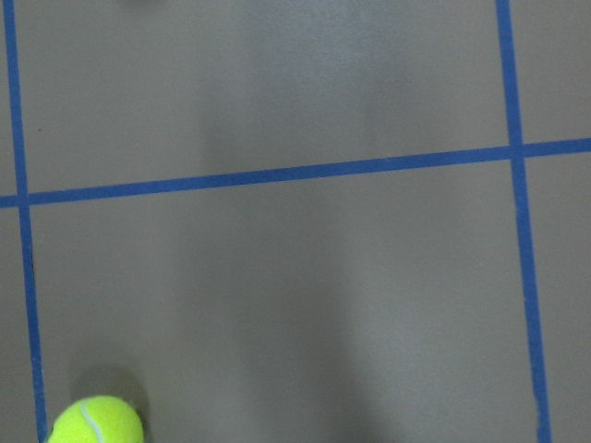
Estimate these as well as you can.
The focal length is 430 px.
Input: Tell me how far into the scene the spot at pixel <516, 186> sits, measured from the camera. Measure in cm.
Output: 31.9 cm, roughly.
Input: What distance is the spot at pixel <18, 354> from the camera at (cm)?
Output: Roughly 36.4 cm from the viewpoint.
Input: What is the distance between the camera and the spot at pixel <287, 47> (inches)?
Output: It's 13.3 in away.
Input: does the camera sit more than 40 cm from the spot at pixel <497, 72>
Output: No.
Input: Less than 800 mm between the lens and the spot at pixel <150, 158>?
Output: Yes.
